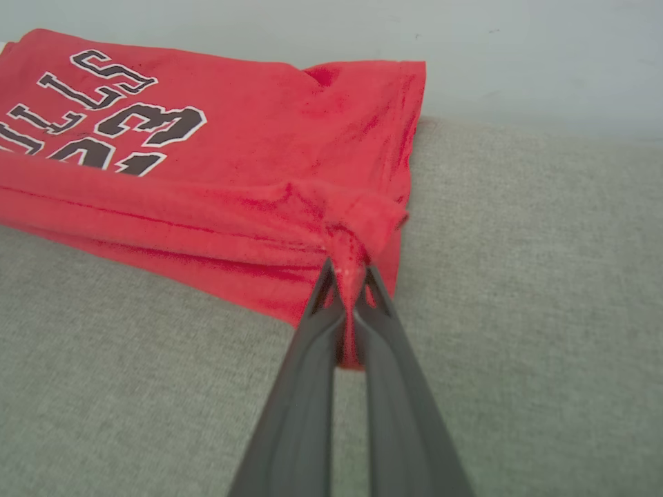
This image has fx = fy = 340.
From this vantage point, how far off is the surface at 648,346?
Around 12.9 cm.
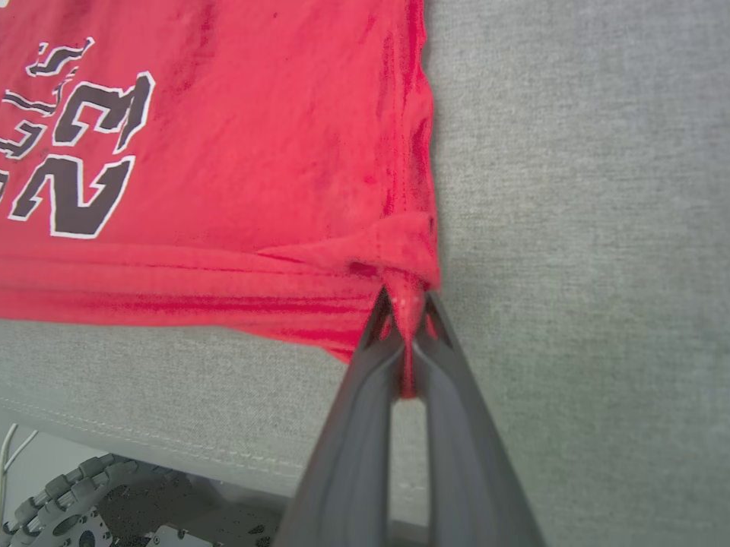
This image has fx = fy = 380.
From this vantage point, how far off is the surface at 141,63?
Around 21.4 cm.
